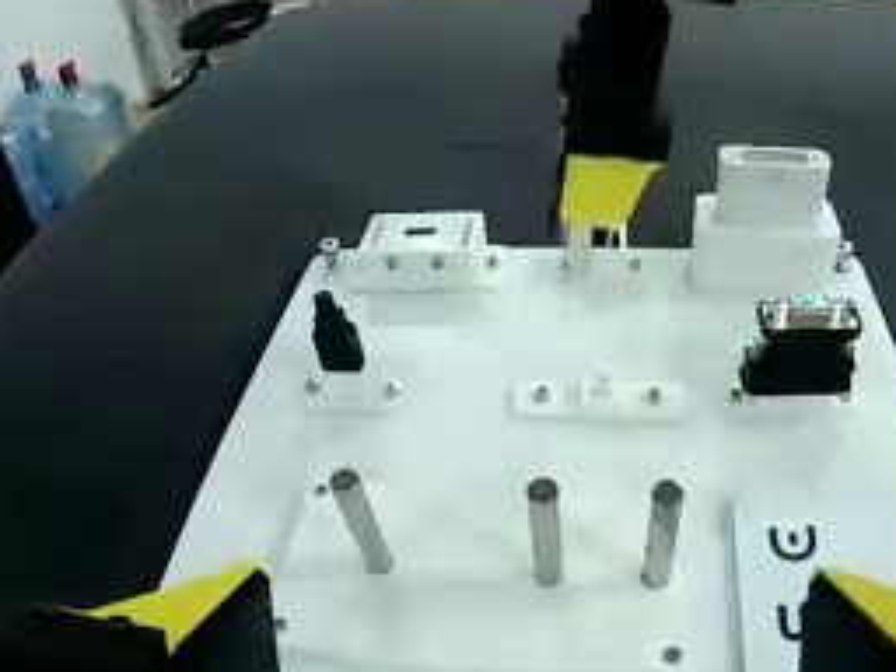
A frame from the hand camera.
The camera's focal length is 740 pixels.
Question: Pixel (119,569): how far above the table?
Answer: Pixel (119,569) is 0 cm above the table.

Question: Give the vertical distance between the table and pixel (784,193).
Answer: Pixel (784,193) is 5 cm above the table.

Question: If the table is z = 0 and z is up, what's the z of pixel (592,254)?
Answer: Measured up from the table, pixel (592,254) is at 2 cm.

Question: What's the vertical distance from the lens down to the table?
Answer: The camera is 19 cm above the table.

